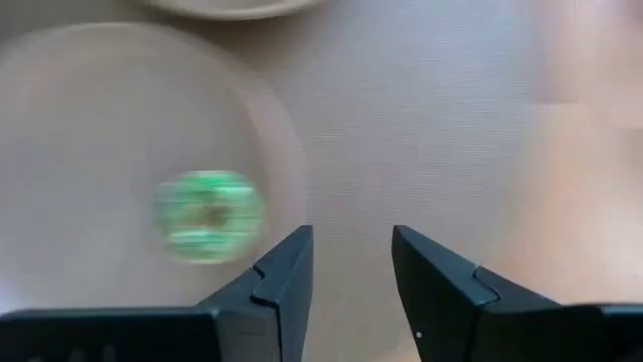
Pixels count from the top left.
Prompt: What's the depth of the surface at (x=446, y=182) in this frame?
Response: 20.4 cm

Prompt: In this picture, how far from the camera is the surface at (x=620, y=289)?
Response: 20.3 cm

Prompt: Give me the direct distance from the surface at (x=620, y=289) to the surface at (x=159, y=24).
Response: 33.4 cm

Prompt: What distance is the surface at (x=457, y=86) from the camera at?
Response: 21.0 cm

